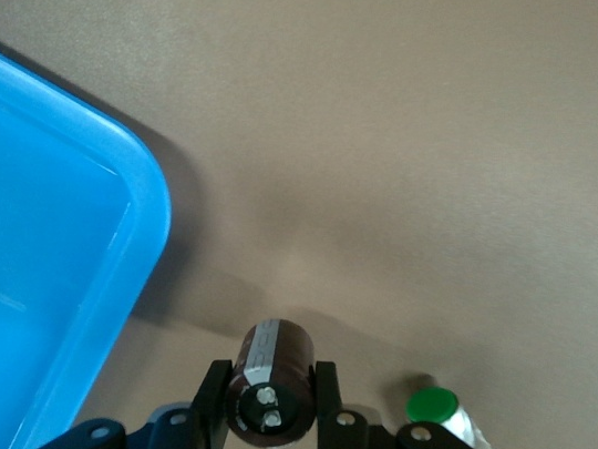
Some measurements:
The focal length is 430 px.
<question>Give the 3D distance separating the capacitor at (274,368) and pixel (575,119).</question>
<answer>16.9cm</answer>
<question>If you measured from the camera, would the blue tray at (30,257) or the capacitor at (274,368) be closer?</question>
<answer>the capacitor</answer>
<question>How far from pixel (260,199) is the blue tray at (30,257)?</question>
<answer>10.8cm</answer>
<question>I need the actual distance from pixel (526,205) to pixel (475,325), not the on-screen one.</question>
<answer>6.2cm</answer>
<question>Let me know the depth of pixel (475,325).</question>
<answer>21.0cm</answer>
